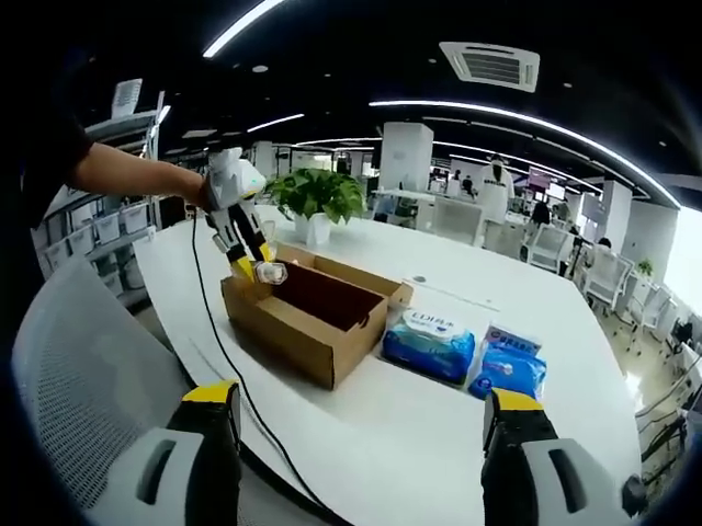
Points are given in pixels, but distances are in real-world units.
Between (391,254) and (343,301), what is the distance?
456 millimetres

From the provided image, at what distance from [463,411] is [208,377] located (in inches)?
15.66

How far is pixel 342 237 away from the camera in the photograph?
100.4cm

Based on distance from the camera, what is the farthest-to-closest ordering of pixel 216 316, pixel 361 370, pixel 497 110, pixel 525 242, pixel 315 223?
pixel 497 110 > pixel 525 242 > pixel 315 223 > pixel 216 316 > pixel 361 370

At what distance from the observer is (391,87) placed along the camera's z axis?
287.5cm

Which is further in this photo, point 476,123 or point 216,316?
point 476,123

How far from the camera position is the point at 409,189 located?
5.009m

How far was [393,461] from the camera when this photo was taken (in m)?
0.215

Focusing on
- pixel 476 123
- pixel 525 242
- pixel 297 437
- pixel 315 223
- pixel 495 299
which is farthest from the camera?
pixel 476 123

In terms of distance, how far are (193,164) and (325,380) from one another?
7.482 m

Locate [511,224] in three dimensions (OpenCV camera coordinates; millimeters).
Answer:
(1919, -750, 2469)

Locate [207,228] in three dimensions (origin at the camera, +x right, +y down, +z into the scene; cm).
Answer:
(-88.2, -30.9, 108.9)

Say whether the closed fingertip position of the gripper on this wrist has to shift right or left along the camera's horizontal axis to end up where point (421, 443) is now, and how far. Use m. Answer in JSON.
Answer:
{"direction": "right", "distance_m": 0.065}

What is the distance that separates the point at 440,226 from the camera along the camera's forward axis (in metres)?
1.970

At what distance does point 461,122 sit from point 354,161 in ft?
9.410

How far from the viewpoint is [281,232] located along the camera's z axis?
3.352ft

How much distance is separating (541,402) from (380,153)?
597.1 cm

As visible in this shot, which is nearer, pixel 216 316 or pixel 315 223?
pixel 216 316

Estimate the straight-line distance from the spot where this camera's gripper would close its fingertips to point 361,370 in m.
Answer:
0.242

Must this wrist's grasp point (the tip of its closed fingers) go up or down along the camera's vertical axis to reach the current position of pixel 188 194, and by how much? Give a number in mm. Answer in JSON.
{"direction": "up", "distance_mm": 182}

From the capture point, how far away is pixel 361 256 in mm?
798

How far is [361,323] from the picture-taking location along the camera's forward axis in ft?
1.072

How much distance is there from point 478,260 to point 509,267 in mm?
152

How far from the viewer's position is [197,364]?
0.308 metres

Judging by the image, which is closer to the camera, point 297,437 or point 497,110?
point 297,437

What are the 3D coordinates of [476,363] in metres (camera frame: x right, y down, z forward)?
(0.189, 0.134, 0.334)

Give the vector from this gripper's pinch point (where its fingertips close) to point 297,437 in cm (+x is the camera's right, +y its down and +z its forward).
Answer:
(-9.2, 14.0, 10.8)
